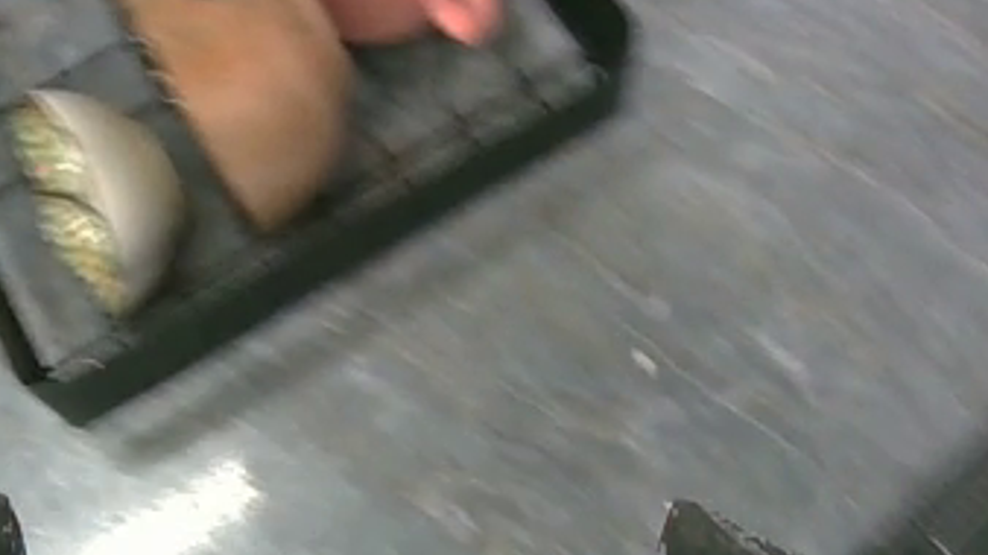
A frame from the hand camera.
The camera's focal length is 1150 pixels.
Query: Along the horizontal axis, is the brown bowl located at (247, 74) left of the end effector? Return a boolean.
Result: true
Query: Give the horizontal direction the smaller floral bowl located at (95, 197) has to move in to be centred in the image.
Result: right
Query: With respect to the picture, does the rack located at (334, 240) head down or up to reach the brown bowl located at (247, 74)?
Result: up
Query: Does the rack located at (334, 240) need to be pushed right or left to be horizontally centred in the photo?
Result: right
Query: Tell me whether the smaller floral bowl located at (95, 197) needs to go down or up in the image to reach the brown bowl located at (247, 74).
Result: up
